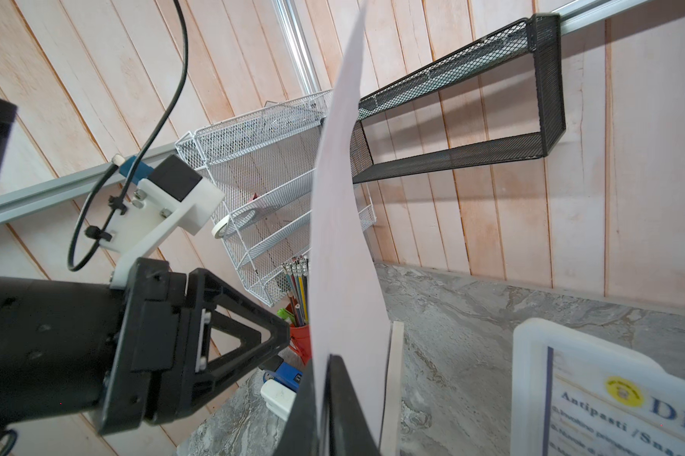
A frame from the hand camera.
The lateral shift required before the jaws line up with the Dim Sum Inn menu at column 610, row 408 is 147mm to the right.
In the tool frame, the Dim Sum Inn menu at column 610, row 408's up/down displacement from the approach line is 55mm down.
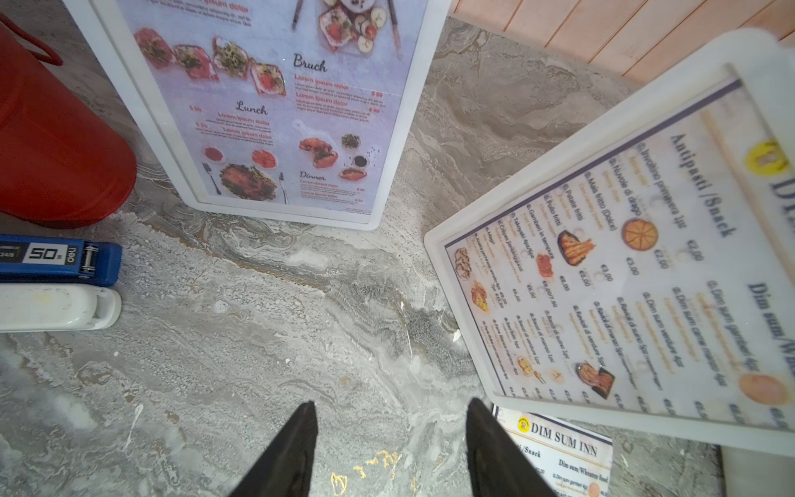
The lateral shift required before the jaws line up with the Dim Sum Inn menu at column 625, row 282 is 132mm to the right.
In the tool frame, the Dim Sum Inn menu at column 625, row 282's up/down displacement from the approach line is 4mm up.
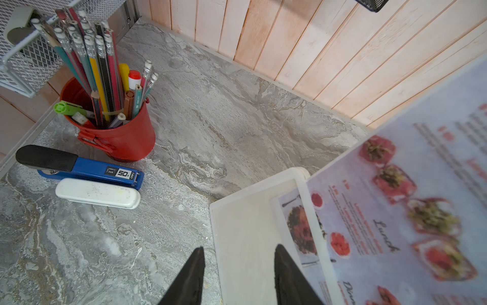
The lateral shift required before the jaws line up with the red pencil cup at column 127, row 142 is 168mm to the left.
